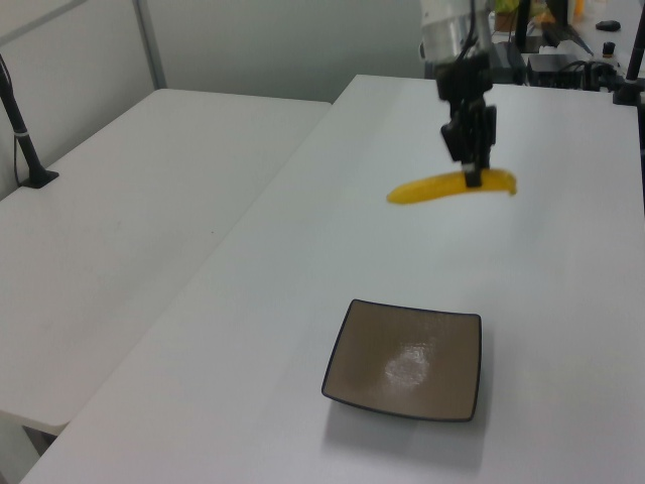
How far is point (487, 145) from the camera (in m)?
0.894
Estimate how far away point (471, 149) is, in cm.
86.2
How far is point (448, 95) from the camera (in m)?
0.843
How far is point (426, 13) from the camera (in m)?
0.821
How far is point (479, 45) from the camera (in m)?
0.808
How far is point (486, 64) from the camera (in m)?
0.830
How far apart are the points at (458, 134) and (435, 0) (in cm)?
17.6
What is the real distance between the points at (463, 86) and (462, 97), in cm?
1.5
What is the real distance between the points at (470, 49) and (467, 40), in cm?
1.2
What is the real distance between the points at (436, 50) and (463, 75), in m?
0.048
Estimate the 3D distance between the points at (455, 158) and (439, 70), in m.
0.123
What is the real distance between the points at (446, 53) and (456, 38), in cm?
2.2
